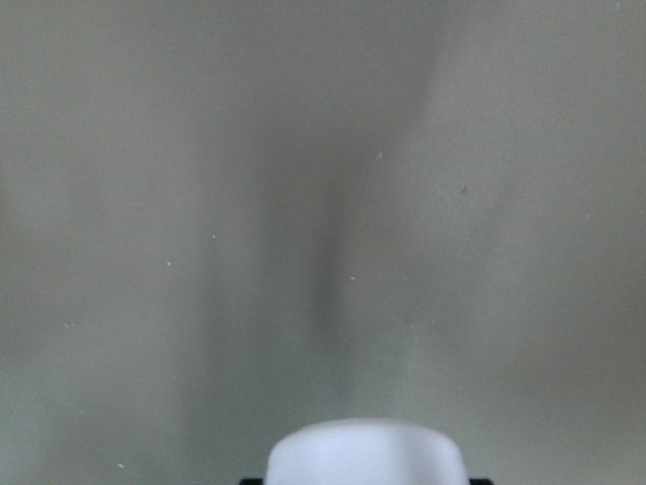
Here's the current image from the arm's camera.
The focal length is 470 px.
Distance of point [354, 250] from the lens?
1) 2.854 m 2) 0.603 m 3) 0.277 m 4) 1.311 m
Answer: 3
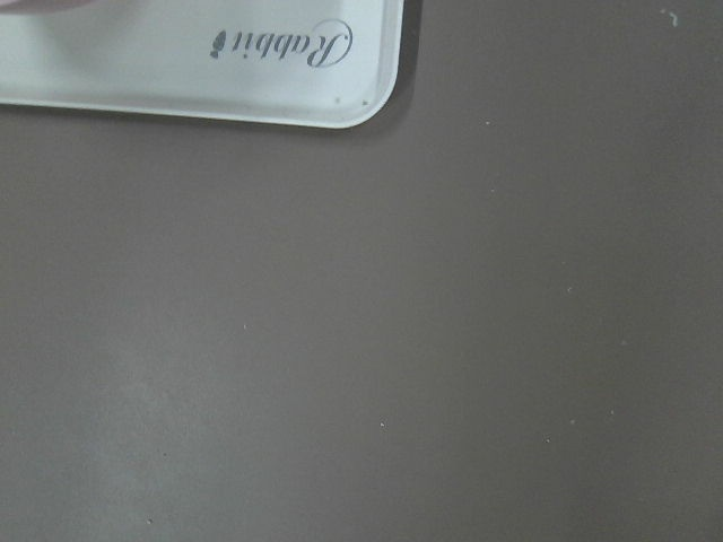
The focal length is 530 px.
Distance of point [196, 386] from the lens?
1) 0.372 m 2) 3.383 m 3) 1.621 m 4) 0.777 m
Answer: 1
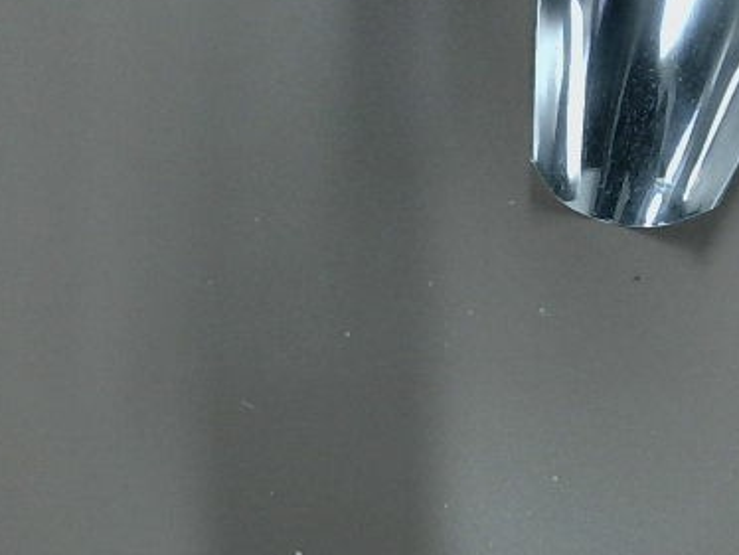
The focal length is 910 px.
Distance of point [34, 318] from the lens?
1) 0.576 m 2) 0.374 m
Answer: 2
